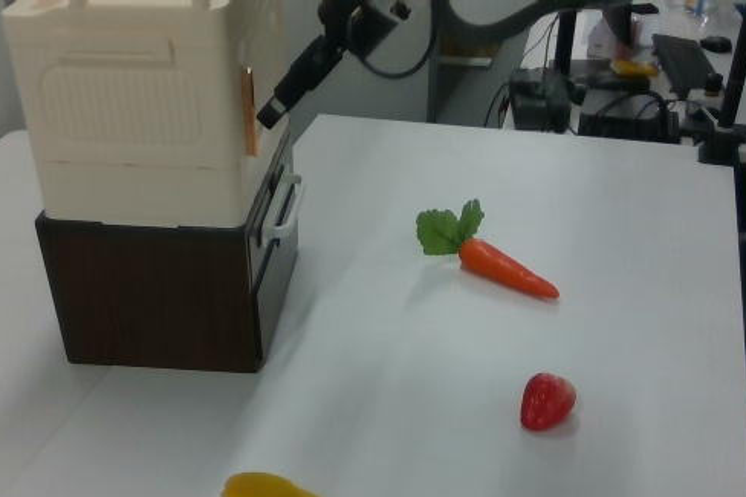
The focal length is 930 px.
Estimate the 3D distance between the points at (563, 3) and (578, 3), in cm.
1.3
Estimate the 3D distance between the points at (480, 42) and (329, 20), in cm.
19.0
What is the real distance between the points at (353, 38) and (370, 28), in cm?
2.0
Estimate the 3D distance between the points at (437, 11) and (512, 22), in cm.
7.0
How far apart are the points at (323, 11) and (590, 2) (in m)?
0.288
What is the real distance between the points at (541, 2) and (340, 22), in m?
0.229
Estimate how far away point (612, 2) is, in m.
0.808
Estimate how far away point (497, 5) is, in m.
0.818
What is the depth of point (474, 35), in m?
0.845
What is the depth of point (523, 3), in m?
0.817
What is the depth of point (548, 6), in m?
0.818
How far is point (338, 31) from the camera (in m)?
0.967
